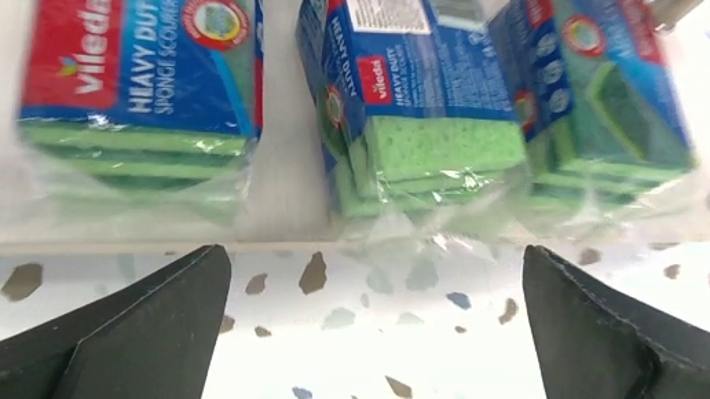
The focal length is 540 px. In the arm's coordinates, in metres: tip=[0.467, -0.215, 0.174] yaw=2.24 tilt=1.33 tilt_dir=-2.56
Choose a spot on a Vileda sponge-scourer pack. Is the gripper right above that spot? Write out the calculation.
Vileda sponge-scourer pack: at (142, 102)
Going straight down, the gripper lands at: (282, 346)
Offset right in the picture ≈ -0.073 m
Offset up in the picture ≈ 0.056 m
Picture right, in the arm's axes = (cos(yaw), sin(yaw)) = (cos(2.24), sin(2.24)) = (-0.620, 0.784)
Picture up, in the arm's axes = (-sin(yaw), cos(yaw)) = (-0.784, -0.620)
Move = offset right * picture right + offset up * picture up = -0.073 * (-0.620, 0.784) + 0.056 * (-0.784, -0.620) = (0.001, -0.092) m
Goal = tip + move = (0.467, -0.215) + (0.001, -0.092) = (0.468, -0.307) m
Length of the move = sqrt(0.001^2 + (-0.092)^2) = 0.092 m
Lined up (within 0.02 m)? 0.092 >= 0.02, so no
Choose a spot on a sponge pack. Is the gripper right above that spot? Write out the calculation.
Sponge pack: at (417, 127)
Going straight down, the gripper lands at: (282, 346)
Offset right in the picture ≈ 0.025 m
Offset up in the picture ≈ 0.064 m
Picture right, in the arm's axes = (cos(yaw), sin(yaw)) = (cos(2.24), sin(2.24)) = (-0.620, 0.784)
Picture up, in the arm's axes = (-sin(yaw), cos(yaw)) = (-0.784, -0.620)
Move = offset right * picture right + offset up * picture up = 0.025 * (-0.620, 0.784) + 0.064 * (-0.784, -0.620) = (-0.066, -0.020) m
Goal = tip + move = (0.467, -0.215) + (-0.066, -0.020) = (0.401, -0.235) m
Length of the move = sqrt((-0.066)^2 + (-0.020)^2) = 0.069 m
Lined up (within 0.02 m)? 0.069 >= 0.02, so no
